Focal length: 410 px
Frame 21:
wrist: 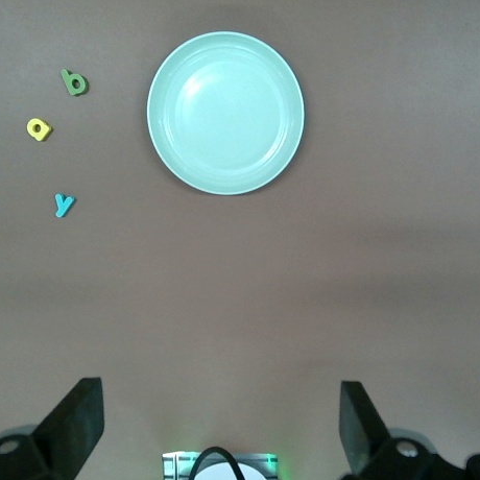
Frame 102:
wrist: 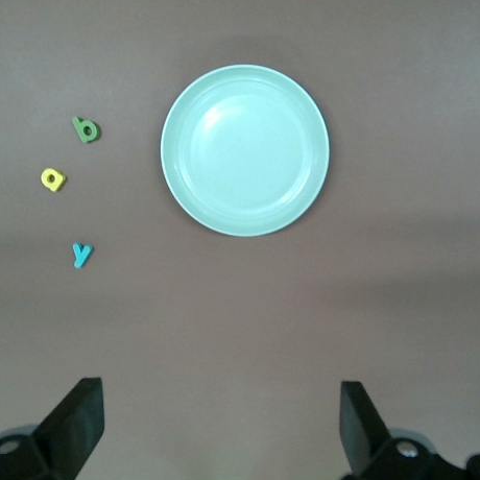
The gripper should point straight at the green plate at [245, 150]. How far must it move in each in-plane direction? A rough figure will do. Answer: 1 cm right and 13 cm up in the gripper frame.
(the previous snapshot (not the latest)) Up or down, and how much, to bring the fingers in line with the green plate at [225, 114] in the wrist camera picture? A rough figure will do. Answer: Target offset 18 cm up.
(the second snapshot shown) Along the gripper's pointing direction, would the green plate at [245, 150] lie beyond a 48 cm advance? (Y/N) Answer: N.
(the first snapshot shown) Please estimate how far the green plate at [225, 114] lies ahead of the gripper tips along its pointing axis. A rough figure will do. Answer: Around 39 cm to go.
